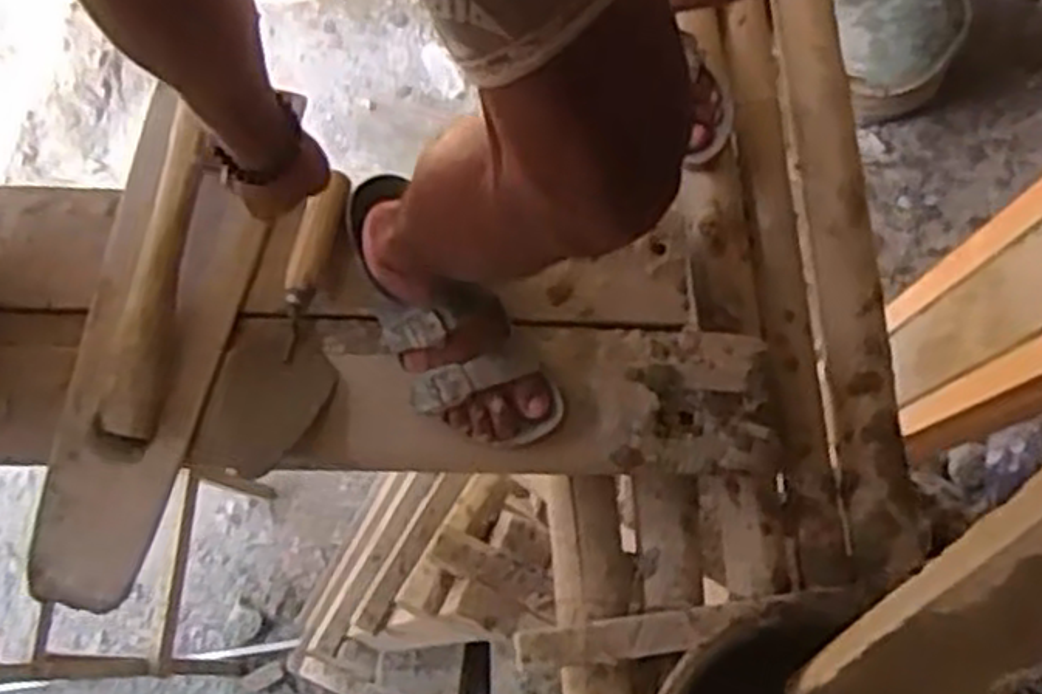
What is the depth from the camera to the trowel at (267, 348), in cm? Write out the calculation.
Opposite edges: (344, 175), (229, 481)
Real size across the view ≈ 28.2 cm
Apparent size = √((344 − 229)² + (481 − 175)²) = 327 px
Focal length ≈ 1070 px
Depth = focal length × real size ÷ apparent size = 1070 × 28.2 ÷ 327 = 92.3 cm
